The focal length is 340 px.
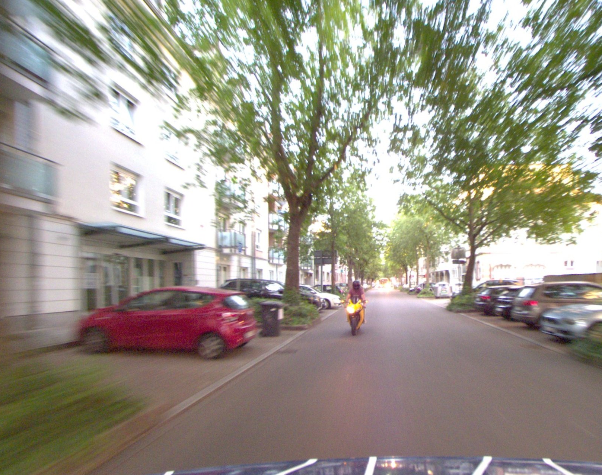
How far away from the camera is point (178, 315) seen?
7.58 metres

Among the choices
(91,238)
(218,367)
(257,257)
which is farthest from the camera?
(257,257)

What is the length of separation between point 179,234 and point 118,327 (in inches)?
391

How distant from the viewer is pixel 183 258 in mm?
18248

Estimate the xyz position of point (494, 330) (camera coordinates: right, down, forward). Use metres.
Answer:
(6.80, 3.22, 10.56)

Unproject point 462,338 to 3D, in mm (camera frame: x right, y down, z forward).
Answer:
(4788, 2954, 9038)

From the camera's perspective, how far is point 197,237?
61.5 feet

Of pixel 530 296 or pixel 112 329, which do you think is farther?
pixel 530 296

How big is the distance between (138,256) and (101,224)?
3892 millimetres

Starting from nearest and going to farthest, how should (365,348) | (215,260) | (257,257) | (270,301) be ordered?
(365,348)
(270,301)
(215,260)
(257,257)

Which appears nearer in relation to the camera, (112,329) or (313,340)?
(112,329)

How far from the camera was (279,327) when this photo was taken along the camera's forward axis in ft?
33.9

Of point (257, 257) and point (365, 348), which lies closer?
point (365, 348)

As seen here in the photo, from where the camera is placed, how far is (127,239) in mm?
13880

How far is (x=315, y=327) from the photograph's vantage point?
42.4 feet

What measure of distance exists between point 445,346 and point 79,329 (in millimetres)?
8129

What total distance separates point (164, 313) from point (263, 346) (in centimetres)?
292

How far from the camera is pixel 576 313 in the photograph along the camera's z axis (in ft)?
23.7

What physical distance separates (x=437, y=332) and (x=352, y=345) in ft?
11.7

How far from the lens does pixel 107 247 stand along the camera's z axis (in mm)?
15088

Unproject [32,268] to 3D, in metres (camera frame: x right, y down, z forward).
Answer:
(-6.79, 0.94, 10.55)

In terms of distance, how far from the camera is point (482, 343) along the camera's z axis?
8.20 m

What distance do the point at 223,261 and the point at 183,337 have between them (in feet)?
46.1
